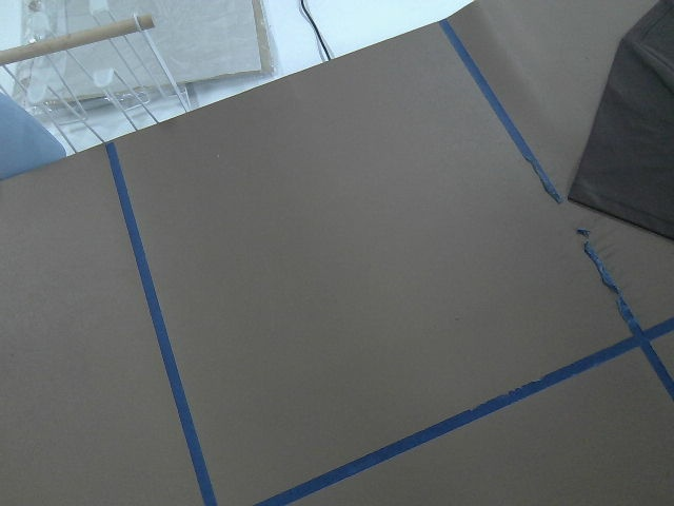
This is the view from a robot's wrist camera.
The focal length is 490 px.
Tell me how far into the scene point <258, 38> sits, measured from the camera. Give it in millimeters. Digits only. 690
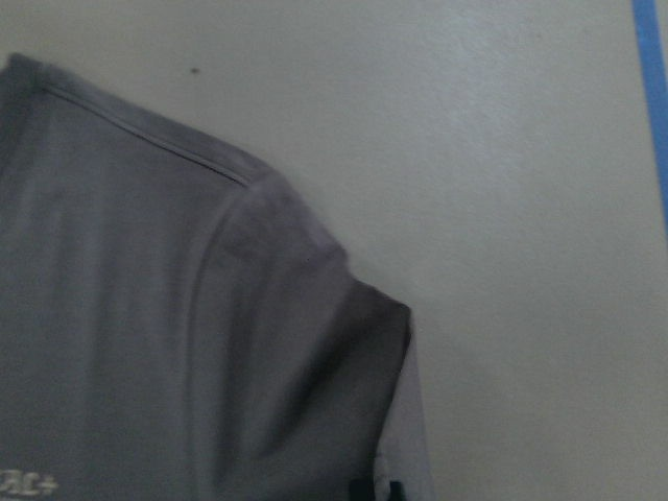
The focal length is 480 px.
Tell me how far into the scene point <422, 273> sits, measured from the camera. Give it in millimeters. Digits only. 215
